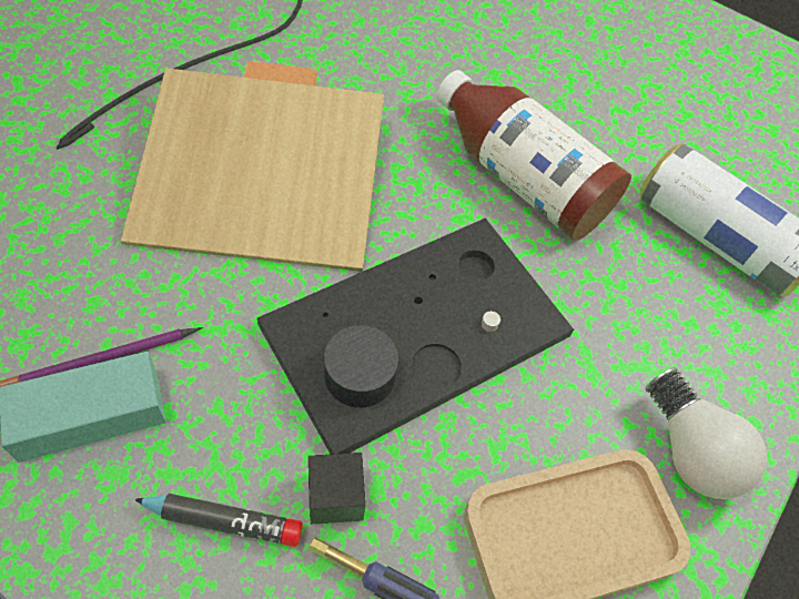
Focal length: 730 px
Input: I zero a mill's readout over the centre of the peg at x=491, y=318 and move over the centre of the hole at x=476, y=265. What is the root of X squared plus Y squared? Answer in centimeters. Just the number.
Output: 5
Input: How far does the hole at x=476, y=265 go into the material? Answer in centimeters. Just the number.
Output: 1
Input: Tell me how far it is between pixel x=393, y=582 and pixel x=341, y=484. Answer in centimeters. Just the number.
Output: 6
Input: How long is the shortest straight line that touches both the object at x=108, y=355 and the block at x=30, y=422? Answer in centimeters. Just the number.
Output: 1
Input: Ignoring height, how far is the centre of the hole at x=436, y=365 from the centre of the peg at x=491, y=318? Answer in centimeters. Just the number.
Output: 5
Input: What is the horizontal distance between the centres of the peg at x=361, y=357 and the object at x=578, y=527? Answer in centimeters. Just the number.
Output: 16
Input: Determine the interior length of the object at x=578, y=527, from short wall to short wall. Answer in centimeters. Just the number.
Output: 11
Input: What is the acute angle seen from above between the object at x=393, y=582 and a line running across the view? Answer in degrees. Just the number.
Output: 26
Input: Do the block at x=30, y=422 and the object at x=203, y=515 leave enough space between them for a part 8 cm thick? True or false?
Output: False.
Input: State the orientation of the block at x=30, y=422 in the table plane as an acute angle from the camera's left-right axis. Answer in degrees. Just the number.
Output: 19
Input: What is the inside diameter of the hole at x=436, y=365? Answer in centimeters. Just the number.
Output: 3
